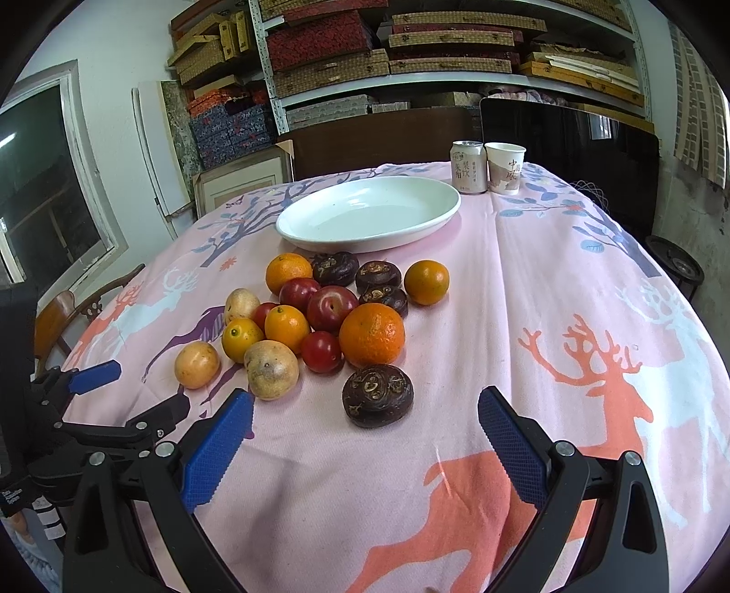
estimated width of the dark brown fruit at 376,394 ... 4.2 centimeters.
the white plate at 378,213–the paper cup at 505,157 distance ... 23.3 centimeters.
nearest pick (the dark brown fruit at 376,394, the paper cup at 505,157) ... The dark brown fruit.
